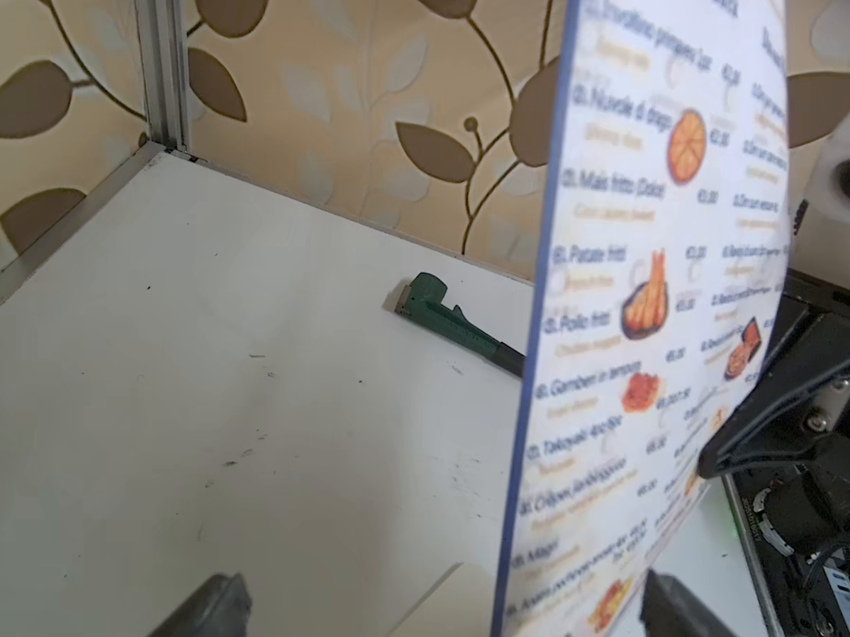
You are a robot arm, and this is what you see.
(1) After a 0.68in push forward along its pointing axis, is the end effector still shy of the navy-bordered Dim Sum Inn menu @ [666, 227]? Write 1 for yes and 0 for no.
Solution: 1
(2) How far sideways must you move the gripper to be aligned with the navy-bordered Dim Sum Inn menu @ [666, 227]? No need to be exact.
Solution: Right 2in
